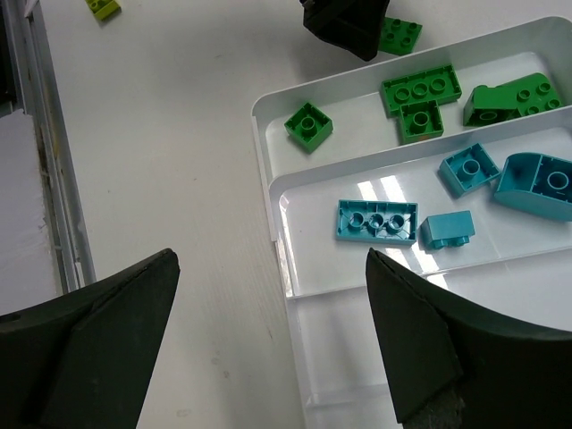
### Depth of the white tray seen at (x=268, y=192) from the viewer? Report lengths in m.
about 0.298 m

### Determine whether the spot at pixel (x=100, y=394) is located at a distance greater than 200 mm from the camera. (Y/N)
N

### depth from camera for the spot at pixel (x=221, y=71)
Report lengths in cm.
about 38.5 cm

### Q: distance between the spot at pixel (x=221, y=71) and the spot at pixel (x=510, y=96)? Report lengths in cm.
about 28.2 cm

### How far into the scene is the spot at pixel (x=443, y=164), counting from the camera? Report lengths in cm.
about 28.8 cm

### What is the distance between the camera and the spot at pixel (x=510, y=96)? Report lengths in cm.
about 28.0 cm

